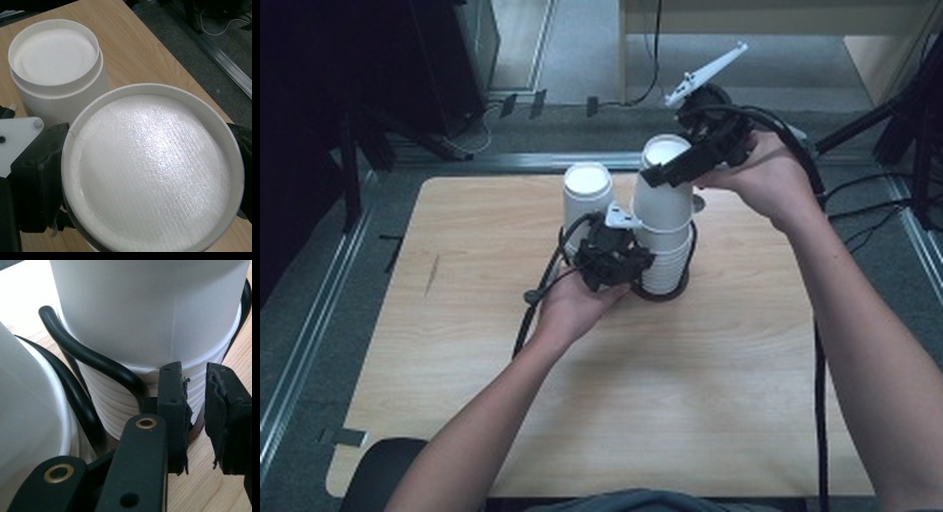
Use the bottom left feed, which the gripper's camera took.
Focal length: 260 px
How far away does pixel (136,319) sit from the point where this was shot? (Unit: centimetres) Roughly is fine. 9
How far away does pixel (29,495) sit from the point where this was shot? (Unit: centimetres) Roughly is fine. 6
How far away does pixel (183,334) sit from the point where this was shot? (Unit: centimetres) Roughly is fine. 10
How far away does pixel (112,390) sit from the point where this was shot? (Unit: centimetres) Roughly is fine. 11
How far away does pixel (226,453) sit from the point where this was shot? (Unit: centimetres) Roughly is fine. 8
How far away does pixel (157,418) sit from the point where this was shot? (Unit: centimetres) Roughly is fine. 7
